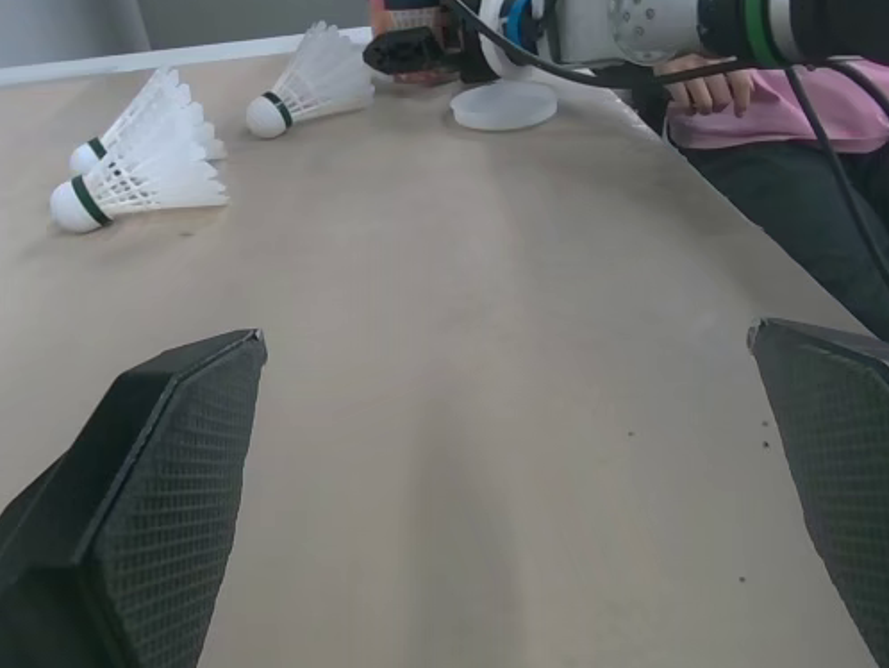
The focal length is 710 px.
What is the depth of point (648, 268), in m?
0.30
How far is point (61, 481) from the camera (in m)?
0.06
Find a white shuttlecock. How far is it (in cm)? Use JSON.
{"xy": [325, 81], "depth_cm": 47.0}
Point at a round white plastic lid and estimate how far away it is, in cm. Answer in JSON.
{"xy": [507, 104], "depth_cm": 47.3}
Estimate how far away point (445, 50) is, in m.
0.48
